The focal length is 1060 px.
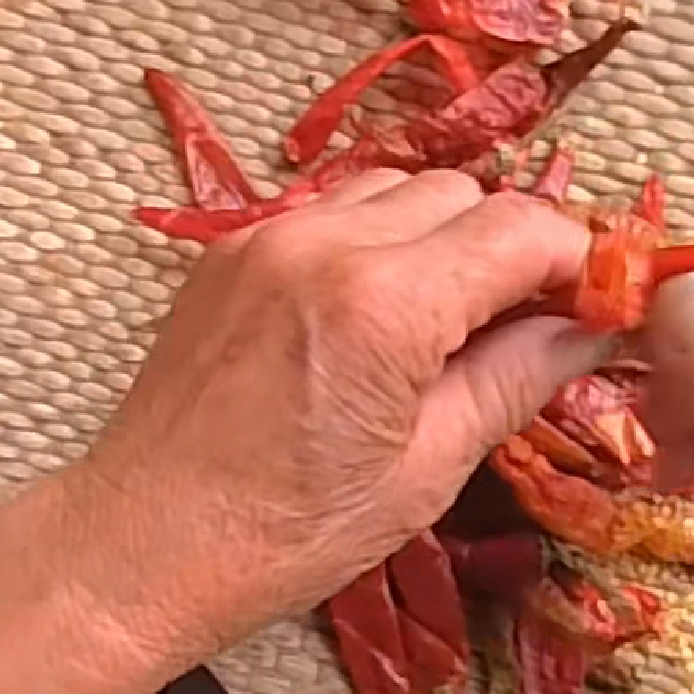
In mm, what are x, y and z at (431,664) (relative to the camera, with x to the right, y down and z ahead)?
(24, 91, 300)

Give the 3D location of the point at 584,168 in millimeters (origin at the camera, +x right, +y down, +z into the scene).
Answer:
(79, -59, 354)

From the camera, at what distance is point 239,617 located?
8.00 inches

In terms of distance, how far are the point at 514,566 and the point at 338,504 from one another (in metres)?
0.122

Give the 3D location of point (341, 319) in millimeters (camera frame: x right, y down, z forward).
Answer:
(-1, -5, 197)

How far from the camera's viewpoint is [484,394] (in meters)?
0.222

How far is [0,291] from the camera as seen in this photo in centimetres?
33.5

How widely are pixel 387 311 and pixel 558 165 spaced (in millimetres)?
171

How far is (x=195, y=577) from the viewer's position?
0.649ft

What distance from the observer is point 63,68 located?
34.9cm

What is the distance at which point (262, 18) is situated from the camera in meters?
0.353

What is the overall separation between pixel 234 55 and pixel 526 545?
0.183 meters

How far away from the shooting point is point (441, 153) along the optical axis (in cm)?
33.8

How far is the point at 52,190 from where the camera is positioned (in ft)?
1.127

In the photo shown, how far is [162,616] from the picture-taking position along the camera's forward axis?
19.9 cm

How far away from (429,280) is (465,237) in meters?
0.014

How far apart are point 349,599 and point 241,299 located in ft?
0.434
